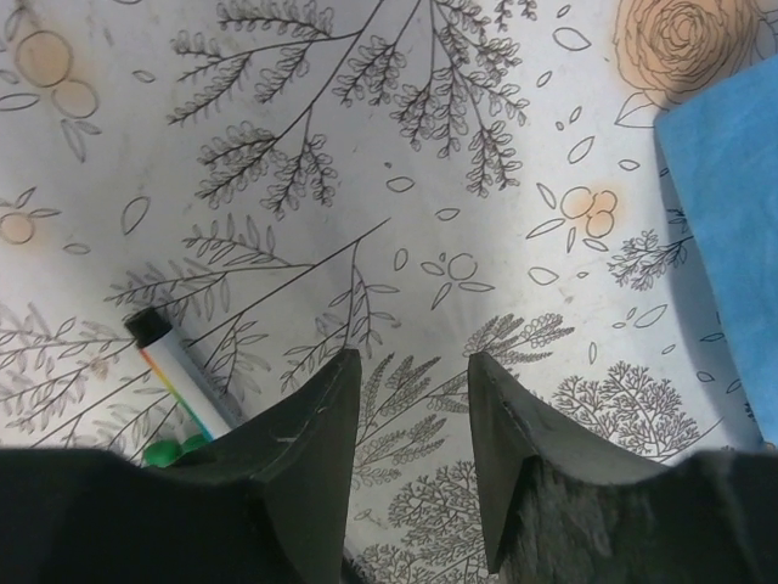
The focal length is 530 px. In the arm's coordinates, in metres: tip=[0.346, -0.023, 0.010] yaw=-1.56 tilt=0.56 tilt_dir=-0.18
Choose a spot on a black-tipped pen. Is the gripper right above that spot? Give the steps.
Black-tipped pen: pixel (174, 365)
Where the gripper would land: (411, 351)
Gap right in the image ~ -0.064 m
Gap up in the image ~ 0.004 m
Image right, in the arm's axes = (cos(yaw), sin(yaw)) = (cos(-1.56), sin(-1.56)) = (0.011, -1.000)
Image up, in the arm's axes = (-sin(yaw), cos(yaw)) = (1.000, 0.011)
Move = gap right * image right + gap up * image up = -0.064 * (0.011, -1.000) + 0.004 * (1.000, 0.011) = (0.003, 0.064) m
New position = tip + move = (0.346, -0.023) + (0.003, 0.064) = (0.349, 0.041) m
Length of the move = sqrt(0.003**2 + 0.064**2) = 0.064 m
Lined up (within 0.02 m)? 0.064 >= 0.02, so no
